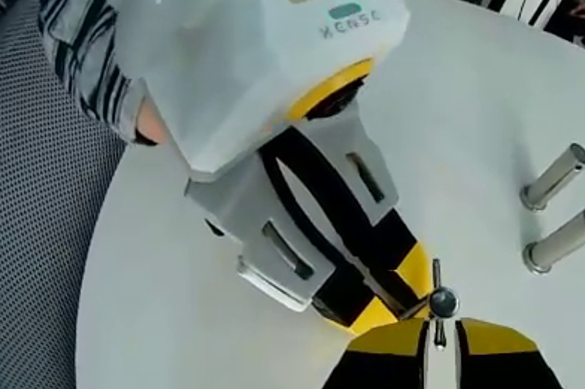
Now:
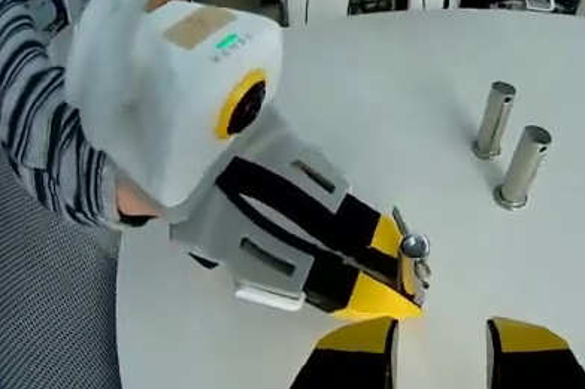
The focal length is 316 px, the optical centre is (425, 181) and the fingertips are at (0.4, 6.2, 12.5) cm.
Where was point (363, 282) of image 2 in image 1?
[374, 307]
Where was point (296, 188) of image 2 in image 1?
[343, 184]
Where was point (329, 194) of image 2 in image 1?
[374, 202]
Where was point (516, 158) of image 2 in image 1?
[562, 230]
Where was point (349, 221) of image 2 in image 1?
[384, 238]
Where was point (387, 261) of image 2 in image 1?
[405, 291]
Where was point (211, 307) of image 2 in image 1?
[204, 277]
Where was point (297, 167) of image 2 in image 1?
[351, 160]
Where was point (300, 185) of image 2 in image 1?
[348, 182]
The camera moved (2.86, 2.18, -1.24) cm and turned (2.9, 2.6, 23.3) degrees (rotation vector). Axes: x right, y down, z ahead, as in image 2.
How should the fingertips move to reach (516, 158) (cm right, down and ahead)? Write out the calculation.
Same point in image 1: (562, 230)
Lens distortion: too large to triangulate
Depth by eye ≈ 20.7 cm
Right of the camera = (x - centre x) · depth / focal length = (516 - 425) · 20.7 / 316 = 6.0 cm
Down from the camera = (y - centre y) · depth / focal length = (158 - 181) · 20.7 / 316 = -1.5 cm
From the fingertips = (right, down, depth) - fingertips = (6.0, -1.5, 20.7) - (0.4, 6.2, 12.5) = (5.6, -7.7, 8.2) cm
Is that point where the fingertips would close? no
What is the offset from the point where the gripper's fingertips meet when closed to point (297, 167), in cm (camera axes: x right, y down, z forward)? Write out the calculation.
Same point in image 1: (351, 160)
Lens distortion: too large to triangulate
Depth by eye ≈ 14.9 cm
Right of the camera ≈ -6.4 cm
Down from the camera ≈ -0.7 cm
From the fingertips = (right, down, depth) - fingertips = (-6.4, -0.7, 14.9) - (0.4, 6.2, 12.5) = (-6.8, -6.9, 2.4) cm
Is that point where the fingertips would close? no
